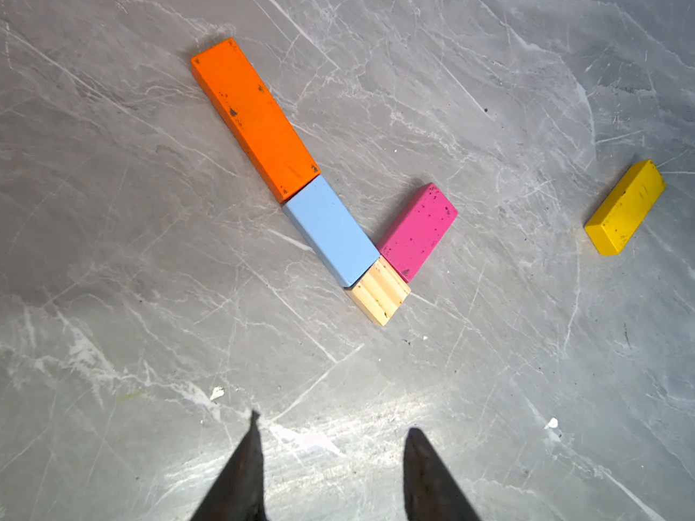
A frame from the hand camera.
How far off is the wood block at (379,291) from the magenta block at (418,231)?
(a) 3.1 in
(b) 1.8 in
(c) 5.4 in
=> (b)
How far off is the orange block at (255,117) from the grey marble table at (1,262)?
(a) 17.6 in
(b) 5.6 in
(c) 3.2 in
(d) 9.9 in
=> (b)
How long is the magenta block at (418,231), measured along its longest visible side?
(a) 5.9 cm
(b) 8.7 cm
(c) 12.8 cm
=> (a)
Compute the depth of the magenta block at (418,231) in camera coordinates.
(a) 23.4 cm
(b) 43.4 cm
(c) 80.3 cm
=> (a)
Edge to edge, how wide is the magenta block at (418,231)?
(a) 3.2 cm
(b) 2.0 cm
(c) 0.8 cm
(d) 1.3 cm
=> (a)
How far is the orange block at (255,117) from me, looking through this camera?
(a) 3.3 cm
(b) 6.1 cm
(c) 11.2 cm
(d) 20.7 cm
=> (d)
